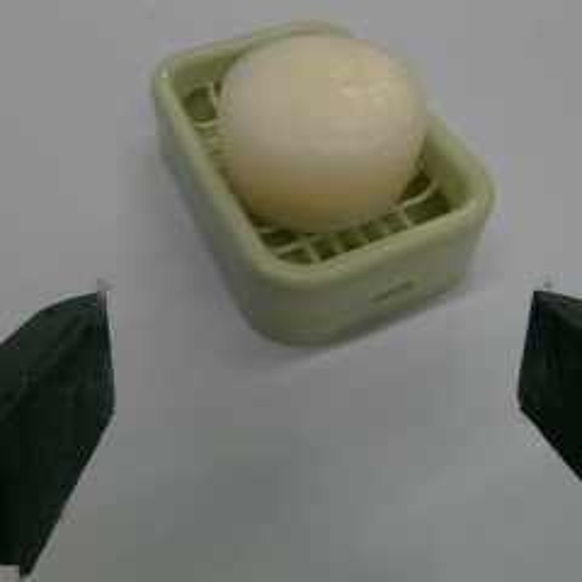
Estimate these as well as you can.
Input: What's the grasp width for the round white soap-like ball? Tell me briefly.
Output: Probably around 61 millimetres.
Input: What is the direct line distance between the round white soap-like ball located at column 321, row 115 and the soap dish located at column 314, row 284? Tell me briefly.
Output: 50 millimetres
